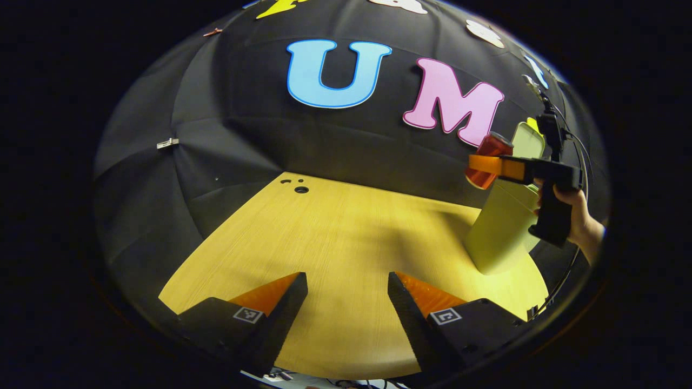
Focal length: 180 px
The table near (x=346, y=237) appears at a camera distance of 44 centimetres.
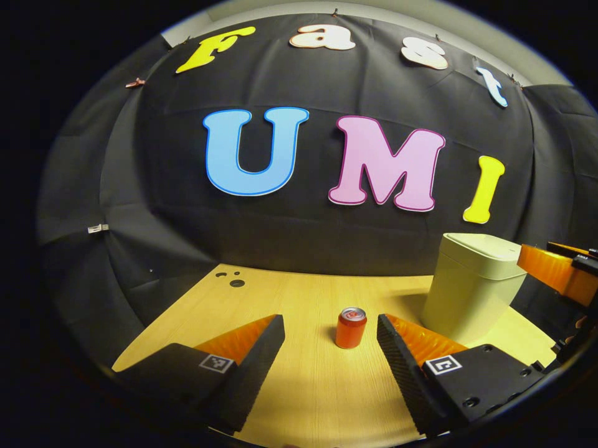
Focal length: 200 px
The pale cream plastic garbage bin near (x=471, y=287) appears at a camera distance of 25 centimetres.
